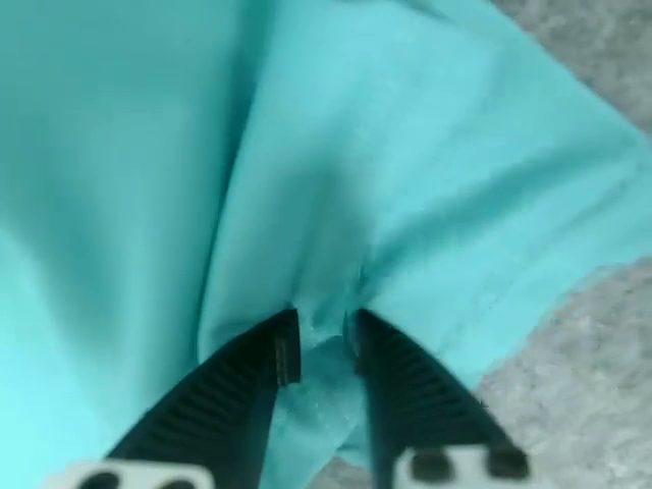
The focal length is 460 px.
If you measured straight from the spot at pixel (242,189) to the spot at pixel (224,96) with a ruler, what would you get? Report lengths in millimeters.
22mm
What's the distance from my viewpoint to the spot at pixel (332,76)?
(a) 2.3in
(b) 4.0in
b
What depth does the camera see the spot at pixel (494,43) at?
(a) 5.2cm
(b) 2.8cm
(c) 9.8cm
c
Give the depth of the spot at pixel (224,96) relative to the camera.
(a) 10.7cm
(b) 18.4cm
a
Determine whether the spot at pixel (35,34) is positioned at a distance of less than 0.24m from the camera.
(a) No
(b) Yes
b
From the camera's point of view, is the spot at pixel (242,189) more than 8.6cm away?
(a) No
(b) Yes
b
